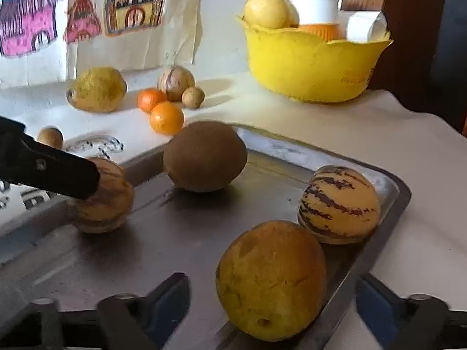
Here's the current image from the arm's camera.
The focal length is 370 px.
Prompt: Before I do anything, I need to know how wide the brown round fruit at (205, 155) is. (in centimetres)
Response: 6.2 cm

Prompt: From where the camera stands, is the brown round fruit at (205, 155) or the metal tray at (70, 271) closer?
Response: The metal tray

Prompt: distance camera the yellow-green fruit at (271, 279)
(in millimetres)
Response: 154 mm

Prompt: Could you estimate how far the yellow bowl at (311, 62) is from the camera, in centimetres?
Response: 42.6 cm

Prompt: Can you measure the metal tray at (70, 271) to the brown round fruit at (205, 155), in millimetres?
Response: 126 mm

